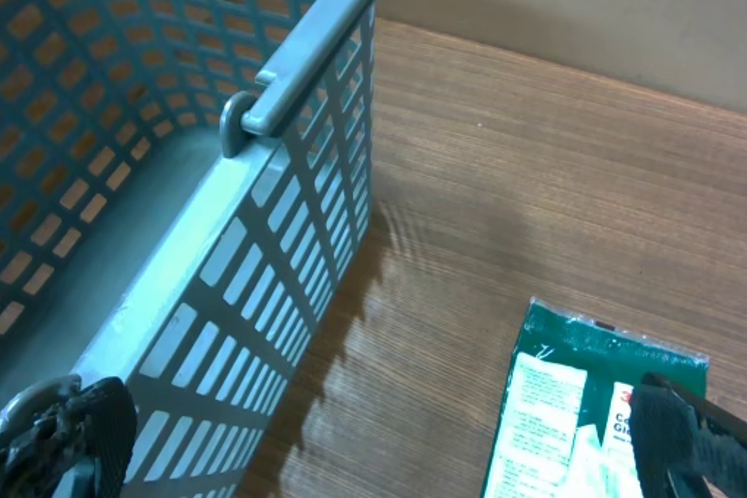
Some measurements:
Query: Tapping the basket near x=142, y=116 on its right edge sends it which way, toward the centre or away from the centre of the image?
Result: Away from the centre.
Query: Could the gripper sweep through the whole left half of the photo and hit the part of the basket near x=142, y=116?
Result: Yes.
